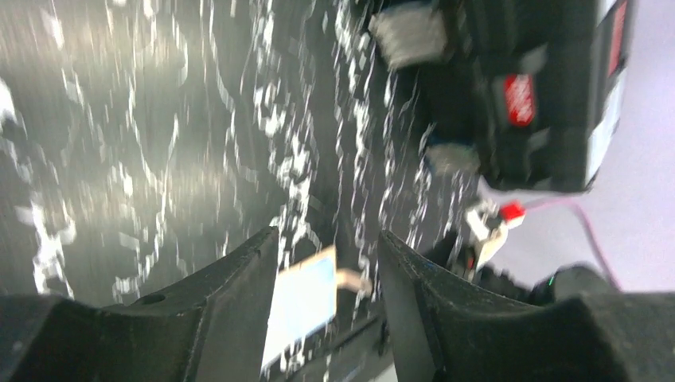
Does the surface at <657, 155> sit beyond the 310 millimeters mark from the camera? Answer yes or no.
yes
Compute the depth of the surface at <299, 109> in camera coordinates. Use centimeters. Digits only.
34.9
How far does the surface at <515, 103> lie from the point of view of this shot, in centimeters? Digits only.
39.4
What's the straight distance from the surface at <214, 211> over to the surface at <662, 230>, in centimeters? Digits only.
73.1
